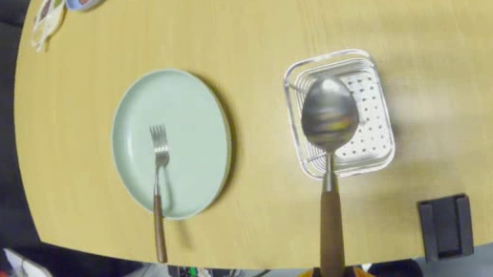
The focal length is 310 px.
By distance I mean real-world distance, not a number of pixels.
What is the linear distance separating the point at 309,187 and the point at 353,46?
185mm

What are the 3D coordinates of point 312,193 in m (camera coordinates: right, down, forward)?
(0.071, 0.070, 0.331)

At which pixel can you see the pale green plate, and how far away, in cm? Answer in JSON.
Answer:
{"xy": [195, 117], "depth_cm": 38.8}

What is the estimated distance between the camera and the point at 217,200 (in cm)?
38.2

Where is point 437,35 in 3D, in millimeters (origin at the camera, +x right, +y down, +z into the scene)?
(193, -128, 261)

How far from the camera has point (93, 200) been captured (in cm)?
50.2

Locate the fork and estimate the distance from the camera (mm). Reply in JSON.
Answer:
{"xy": [160, 161], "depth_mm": 412}

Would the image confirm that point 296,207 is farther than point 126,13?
No

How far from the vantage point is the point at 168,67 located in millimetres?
414

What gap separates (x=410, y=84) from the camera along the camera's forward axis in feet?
0.906

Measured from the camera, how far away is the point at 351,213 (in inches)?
12.23

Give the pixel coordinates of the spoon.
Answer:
(331, 117)

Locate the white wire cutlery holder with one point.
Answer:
(371, 151)

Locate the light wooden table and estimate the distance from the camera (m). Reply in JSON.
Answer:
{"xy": [438, 7], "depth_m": 0.258}

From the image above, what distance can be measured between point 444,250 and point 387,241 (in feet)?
0.215

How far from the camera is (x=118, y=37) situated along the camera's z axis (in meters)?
0.467

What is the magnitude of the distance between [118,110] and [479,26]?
0.478m

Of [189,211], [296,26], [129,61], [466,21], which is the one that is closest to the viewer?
[466,21]

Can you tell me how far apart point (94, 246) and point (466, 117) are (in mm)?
660

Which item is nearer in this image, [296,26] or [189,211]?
[296,26]

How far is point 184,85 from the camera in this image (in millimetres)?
389

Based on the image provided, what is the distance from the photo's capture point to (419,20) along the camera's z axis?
269 millimetres
